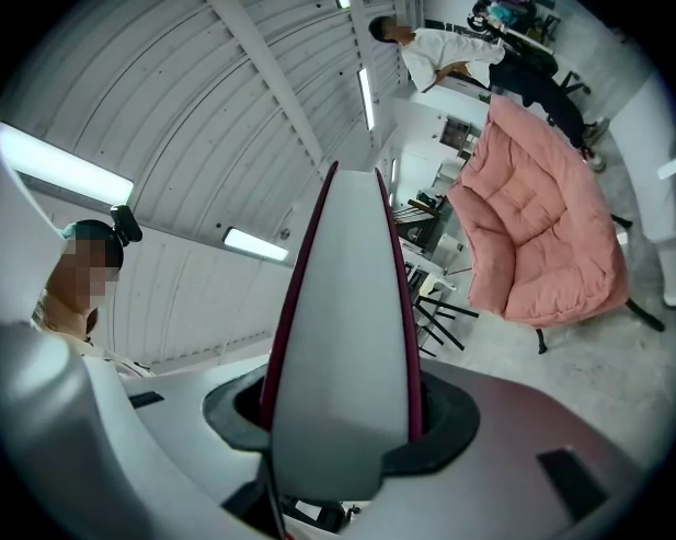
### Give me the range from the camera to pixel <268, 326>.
397cm

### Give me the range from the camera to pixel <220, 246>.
177cm

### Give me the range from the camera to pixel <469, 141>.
276cm

